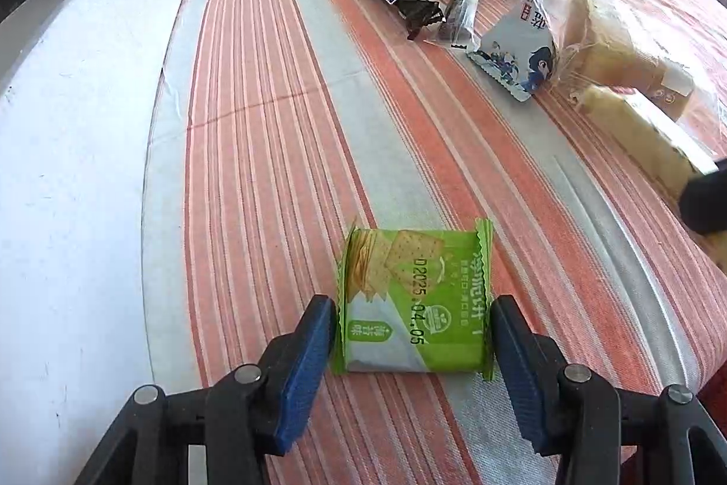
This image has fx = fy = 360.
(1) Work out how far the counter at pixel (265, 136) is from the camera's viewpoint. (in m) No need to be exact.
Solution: 0.17
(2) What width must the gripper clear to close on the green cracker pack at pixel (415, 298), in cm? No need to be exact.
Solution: 5
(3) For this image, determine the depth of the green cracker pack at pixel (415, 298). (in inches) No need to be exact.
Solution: 4
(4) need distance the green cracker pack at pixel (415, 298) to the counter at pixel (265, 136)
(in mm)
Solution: 115
